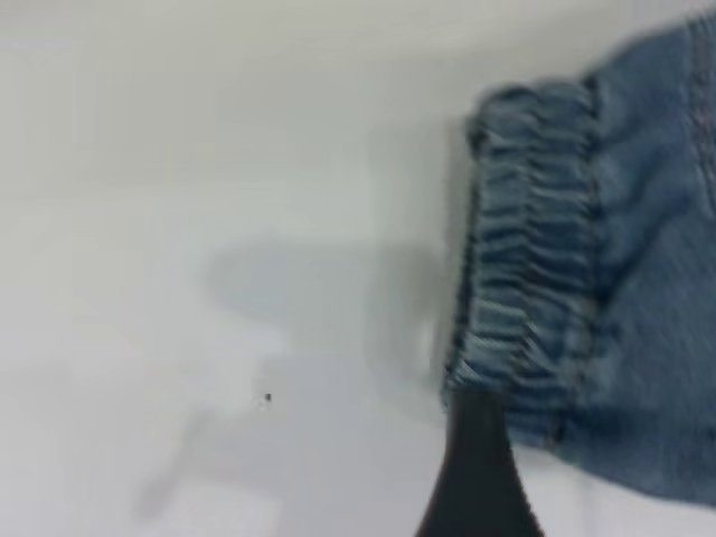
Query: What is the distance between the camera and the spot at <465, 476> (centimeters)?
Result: Roughly 9.4 centimeters.
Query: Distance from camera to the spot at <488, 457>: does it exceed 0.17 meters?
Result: No.
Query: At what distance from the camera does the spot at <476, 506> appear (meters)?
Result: Roughly 0.087 meters.
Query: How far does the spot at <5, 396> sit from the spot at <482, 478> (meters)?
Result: Roughly 0.254 meters.
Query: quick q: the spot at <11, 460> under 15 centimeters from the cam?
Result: No.
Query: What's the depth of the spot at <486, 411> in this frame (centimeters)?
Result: Roughly 11.3 centimeters.
